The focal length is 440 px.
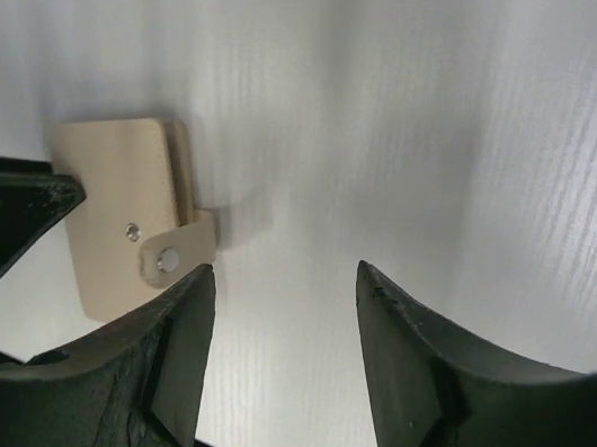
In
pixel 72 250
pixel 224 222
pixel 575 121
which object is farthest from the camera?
pixel 72 250

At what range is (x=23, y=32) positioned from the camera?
21.7cm

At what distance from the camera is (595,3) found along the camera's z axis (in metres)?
0.128

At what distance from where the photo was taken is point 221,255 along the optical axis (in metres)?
0.209

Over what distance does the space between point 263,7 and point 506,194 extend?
11.3cm

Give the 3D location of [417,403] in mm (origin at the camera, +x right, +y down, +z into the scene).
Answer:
(21, 32, 80)

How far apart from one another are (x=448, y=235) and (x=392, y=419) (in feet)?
0.279

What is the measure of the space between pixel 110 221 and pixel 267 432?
0.135m

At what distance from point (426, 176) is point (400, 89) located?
0.107ft

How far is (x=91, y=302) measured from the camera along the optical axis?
23.7cm

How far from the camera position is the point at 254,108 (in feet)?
0.592

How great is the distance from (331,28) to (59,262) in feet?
0.674

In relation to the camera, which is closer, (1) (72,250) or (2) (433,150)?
(2) (433,150)

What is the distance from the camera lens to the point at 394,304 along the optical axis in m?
0.105

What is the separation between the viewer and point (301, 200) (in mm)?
184

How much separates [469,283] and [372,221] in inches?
1.70

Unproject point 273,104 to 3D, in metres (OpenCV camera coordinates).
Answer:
(-0.010, -0.048, 0.176)

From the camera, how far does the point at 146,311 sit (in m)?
0.100

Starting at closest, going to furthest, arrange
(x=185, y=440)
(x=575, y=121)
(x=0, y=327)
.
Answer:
(x=185, y=440) → (x=575, y=121) → (x=0, y=327)

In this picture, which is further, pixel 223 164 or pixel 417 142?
pixel 223 164

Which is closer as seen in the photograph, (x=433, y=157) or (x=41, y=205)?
(x=433, y=157)

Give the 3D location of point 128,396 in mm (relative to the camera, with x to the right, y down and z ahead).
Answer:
(-26, 27, 68)

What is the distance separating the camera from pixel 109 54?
0.200 m
